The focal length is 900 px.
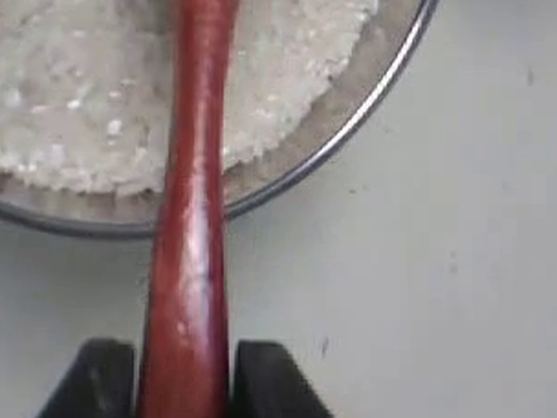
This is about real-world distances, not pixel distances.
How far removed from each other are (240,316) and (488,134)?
11.1cm

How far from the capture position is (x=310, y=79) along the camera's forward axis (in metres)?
0.20

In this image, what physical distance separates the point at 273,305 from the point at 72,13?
0.15 meters

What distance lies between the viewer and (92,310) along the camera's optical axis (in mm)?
249

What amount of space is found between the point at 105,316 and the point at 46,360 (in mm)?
20

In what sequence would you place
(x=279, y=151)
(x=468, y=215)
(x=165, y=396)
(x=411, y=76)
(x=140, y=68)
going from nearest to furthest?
(x=165, y=396) < (x=140, y=68) < (x=279, y=151) < (x=411, y=76) < (x=468, y=215)

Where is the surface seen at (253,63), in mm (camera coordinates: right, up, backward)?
(-5, 31, -188)

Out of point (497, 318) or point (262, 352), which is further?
point (497, 318)

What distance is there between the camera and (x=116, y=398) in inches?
3.86

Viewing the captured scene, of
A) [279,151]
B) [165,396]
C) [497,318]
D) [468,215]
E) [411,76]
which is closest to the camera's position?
[165,396]

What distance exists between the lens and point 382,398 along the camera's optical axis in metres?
0.33

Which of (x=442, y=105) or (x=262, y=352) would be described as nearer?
(x=262, y=352)

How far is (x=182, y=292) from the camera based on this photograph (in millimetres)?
107

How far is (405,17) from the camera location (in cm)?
20.0

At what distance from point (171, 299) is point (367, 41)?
11.1cm

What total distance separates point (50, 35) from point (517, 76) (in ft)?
0.67

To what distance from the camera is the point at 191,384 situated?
10.3 centimetres

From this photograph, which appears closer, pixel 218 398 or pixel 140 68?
pixel 218 398

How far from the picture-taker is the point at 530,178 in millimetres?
343

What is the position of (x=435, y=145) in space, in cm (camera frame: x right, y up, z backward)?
(5.2, 2.1, -30.9)

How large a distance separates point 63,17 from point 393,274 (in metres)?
0.18

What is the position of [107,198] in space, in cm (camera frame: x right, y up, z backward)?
(-3.4, 0.2, -17.8)

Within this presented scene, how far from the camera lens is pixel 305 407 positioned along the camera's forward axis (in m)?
0.10
